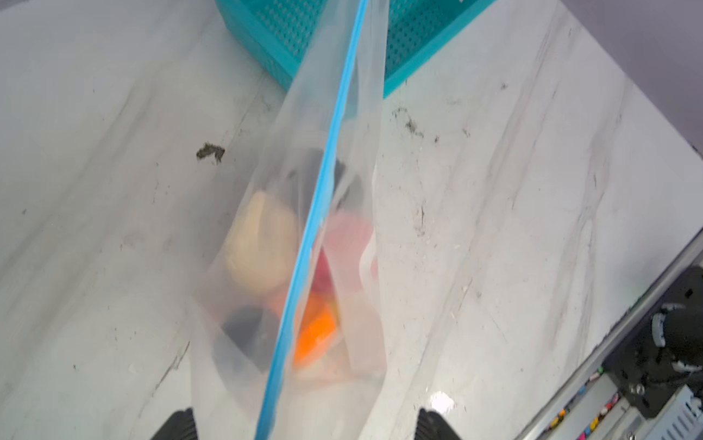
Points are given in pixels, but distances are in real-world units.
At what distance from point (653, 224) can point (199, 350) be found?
1.945ft

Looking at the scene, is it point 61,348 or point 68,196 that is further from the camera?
point 68,196

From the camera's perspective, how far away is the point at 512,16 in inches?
23.01

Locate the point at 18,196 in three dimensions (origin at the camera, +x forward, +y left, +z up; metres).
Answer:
(0.345, 0.347, 0.023)

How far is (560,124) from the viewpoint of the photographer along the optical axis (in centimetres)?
54.8

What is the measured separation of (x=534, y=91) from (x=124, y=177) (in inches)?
21.58

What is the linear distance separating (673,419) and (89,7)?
827mm

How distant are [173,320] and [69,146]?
0.702 ft

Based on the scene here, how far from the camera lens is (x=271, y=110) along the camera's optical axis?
44.4 cm

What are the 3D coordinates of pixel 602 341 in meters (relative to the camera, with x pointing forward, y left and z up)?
(0.471, -0.294, -0.135)

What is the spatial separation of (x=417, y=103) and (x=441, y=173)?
0.313ft

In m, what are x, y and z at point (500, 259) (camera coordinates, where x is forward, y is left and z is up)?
(0.465, -0.175, -0.045)

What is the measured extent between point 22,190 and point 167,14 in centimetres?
25.9

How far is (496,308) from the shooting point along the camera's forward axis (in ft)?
1.462

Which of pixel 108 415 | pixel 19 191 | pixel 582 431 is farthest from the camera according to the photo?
pixel 582 431

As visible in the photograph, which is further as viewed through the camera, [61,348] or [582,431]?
[582,431]

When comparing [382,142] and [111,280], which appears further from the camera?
[382,142]

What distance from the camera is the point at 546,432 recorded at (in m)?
0.427

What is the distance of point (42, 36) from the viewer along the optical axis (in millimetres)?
395

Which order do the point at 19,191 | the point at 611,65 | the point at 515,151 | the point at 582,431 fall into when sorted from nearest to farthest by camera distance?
the point at 19,191
the point at 582,431
the point at 515,151
the point at 611,65

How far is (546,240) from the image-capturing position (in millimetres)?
488

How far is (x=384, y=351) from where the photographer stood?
0.399 m

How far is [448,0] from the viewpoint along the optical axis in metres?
0.548
